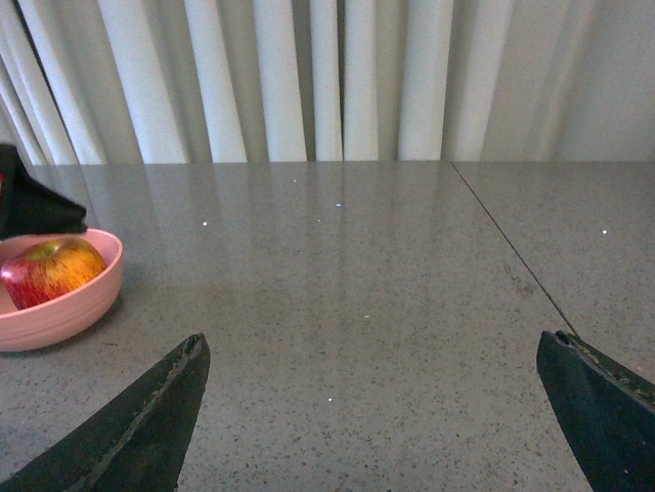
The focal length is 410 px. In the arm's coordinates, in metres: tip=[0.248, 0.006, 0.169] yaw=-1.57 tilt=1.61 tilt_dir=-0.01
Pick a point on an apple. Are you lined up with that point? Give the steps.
Apple: pixel (53, 267)
Spot straight below the gripper: below the image
Offset right in the image ≈ -0.225 m
Offset up in the image ≈ 0.195 m
Image right, in the arm's axes = (cos(yaw), sin(yaw)) = (cos(-1.57), sin(-1.57)) = (0.001, -1.000)
Image up, in the arm's axes = (-sin(yaw), cos(yaw)) = (1.000, 0.001)
Move = offset right × image right + offset up × image up = -0.225 × (0.001, -1.000) + 0.195 × (1.000, 0.001) = (0.195, 0.225) m
Target = tip + move = (0.248, 0.006) + (0.195, 0.225) = (0.443, 0.231) m
Length of the move = √(0.195² + 0.225²) = 0.298 m
Lined up (within 0.02 m)? 0.298 ≥ 0.02, so no
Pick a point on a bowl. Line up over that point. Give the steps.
Bowl: pixel (37, 327)
Spot straight below the gripper: below the image
Offset right in the image ≈ -0.216 m
Offset up in the image ≈ 0.148 m
Image right, in the arm's axes = (cos(yaw), sin(yaw)) = (cos(-1.57), sin(-1.57)) = (0.001, -1.000)
Image up, in the arm's axes = (-sin(yaw), cos(yaw)) = (1.000, 0.001)
Move = offset right × image right + offset up × image up = -0.216 × (0.001, -1.000) + 0.148 × (1.000, 0.001) = (0.148, 0.216) m
Target = tip + move = (0.248, 0.006) + (0.148, 0.216) = (0.396, 0.222) m
Length of the move = √(0.148² + 0.216²) = 0.262 m
Lined up before moving (within 0.02 m)? 0.262 ≥ 0.02, so no
